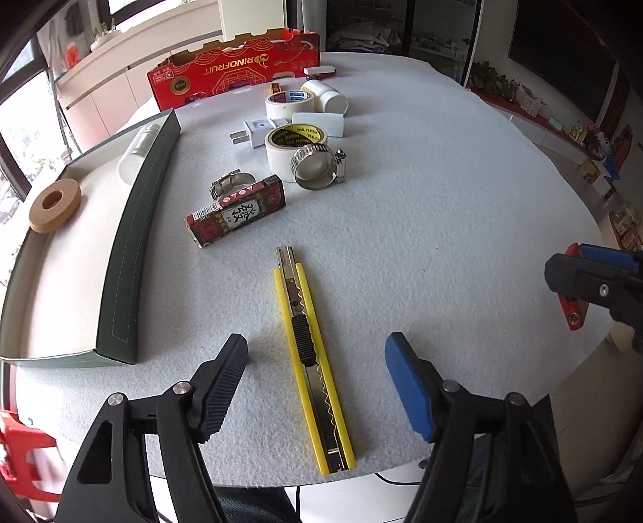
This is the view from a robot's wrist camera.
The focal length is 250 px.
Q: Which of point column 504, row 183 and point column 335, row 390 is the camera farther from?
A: point column 504, row 183
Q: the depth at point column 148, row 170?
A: 0.164 m
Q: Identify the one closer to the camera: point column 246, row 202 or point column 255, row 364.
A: point column 255, row 364
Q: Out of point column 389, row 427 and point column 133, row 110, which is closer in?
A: point column 389, row 427
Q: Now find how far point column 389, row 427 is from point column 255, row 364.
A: 0.075 m
